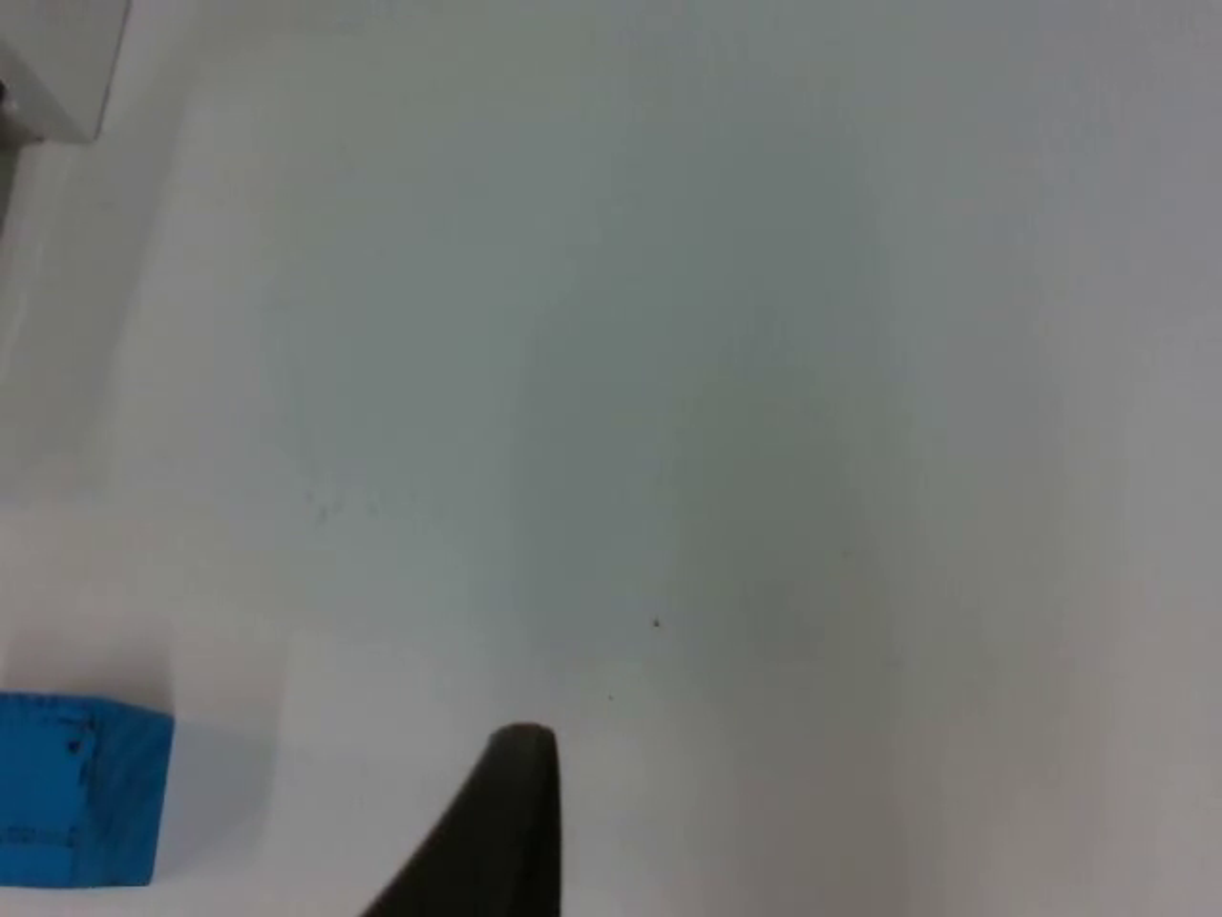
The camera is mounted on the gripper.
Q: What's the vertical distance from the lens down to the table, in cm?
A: The camera is 35.8 cm above the table.
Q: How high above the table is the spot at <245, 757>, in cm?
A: The spot at <245, 757> is 0.0 cm above the table.
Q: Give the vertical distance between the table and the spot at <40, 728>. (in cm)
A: The spot at <40, 728> is 5.1 cm above the table.
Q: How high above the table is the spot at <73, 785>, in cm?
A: Measured up from the table, the spot at <73, 785> is at 4.9 cm.
